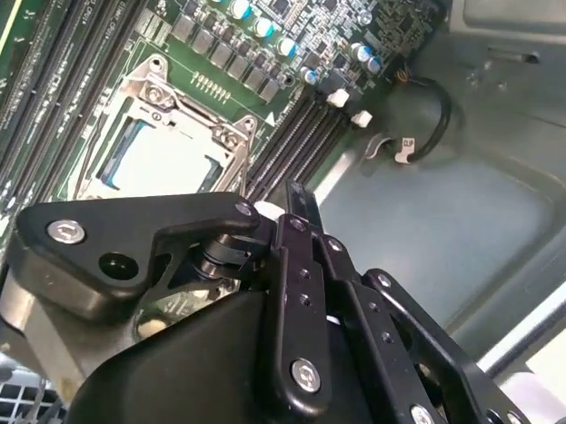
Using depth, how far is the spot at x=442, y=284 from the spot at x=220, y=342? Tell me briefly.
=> roughly 0.11 m
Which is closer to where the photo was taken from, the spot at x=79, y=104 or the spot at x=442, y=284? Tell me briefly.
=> the spot at x=442, y=284
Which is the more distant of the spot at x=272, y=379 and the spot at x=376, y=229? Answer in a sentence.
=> The spot at x=376, y=229 sits farther back.
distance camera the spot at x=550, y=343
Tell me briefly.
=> Looks like 0.12 m.
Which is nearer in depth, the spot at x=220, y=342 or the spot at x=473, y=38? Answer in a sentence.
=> The nearer one is the spot at x=220, y=342.
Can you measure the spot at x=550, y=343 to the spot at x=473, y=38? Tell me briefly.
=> Looks like 0.12 m.
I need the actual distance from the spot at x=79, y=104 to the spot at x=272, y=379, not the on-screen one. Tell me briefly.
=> Looks like 0.17 m.
